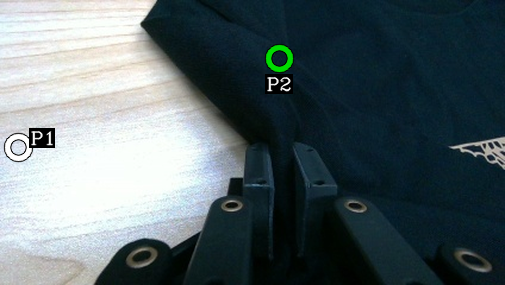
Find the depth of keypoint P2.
Approximately 0.123 m.
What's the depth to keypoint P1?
0.099 m, roughly.
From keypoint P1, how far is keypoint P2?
Looks like 0.114 m.
